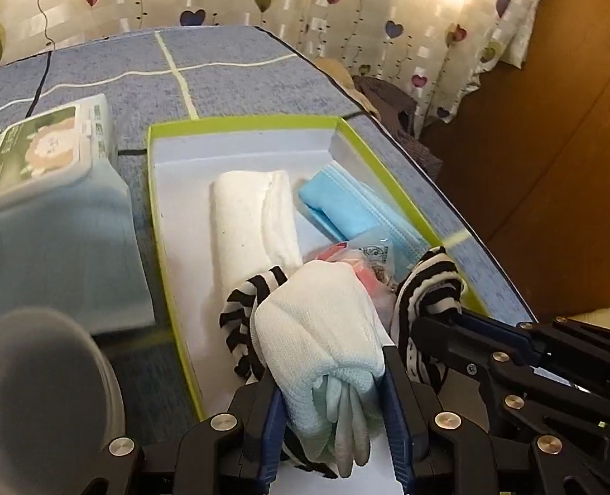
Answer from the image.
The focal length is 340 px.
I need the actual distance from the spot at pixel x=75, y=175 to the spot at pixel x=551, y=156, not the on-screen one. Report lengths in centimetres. 93.8
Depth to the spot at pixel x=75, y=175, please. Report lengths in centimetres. 11.7
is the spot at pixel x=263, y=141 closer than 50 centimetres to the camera Yes
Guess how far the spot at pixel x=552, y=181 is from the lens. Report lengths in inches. 27.7
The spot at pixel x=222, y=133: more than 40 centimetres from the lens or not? No
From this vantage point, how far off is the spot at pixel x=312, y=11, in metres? 0.574
